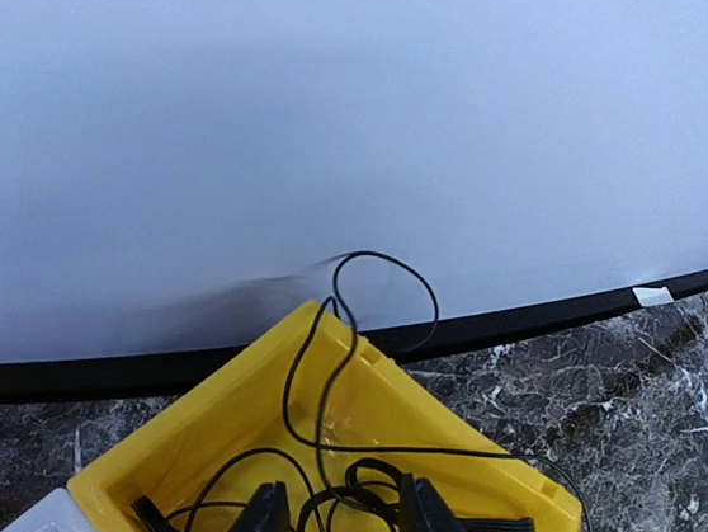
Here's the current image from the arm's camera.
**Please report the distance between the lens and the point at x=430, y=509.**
About 7.5 cm.

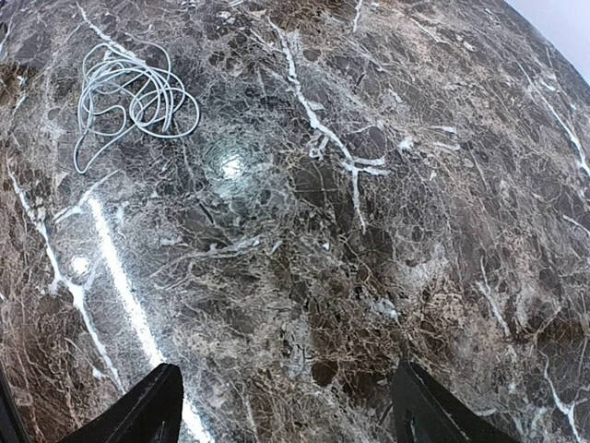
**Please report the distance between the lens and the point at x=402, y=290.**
About 18.9 cm.

